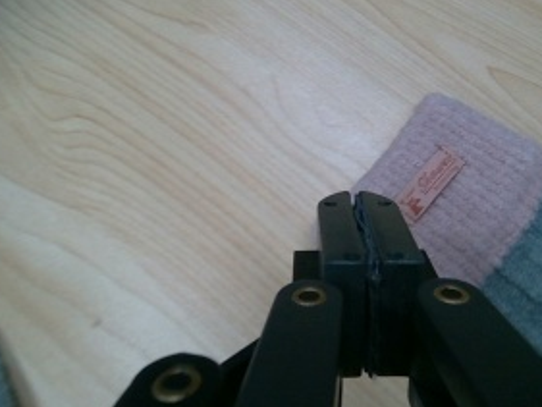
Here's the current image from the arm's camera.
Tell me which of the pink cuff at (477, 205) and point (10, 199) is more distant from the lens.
point (10, 199)
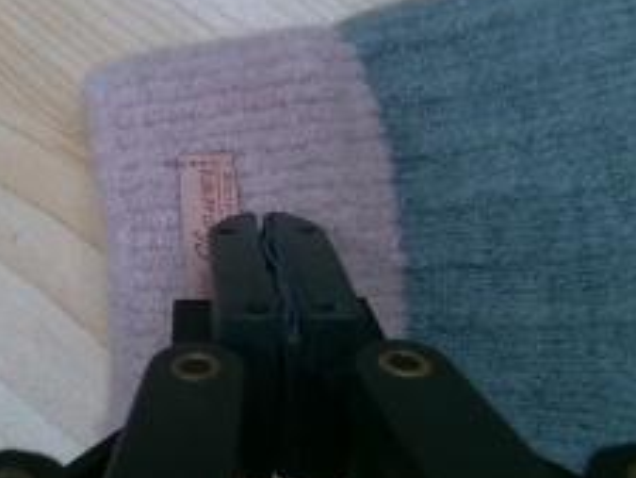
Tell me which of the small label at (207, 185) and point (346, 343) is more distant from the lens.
small label at (207, 185)
